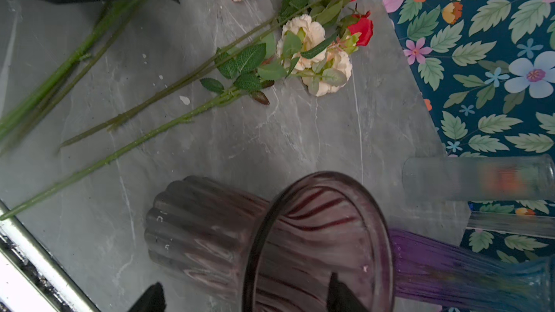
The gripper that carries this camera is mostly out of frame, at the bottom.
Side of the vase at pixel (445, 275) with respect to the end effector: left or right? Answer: Right
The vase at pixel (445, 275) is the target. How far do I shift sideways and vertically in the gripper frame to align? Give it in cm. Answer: 29.1 cm right; 23.3 cm down
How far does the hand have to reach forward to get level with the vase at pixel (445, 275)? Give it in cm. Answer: ~19.1 cm
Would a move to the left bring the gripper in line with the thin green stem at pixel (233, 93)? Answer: Yes
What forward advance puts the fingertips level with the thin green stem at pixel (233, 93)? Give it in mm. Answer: ~267 mm
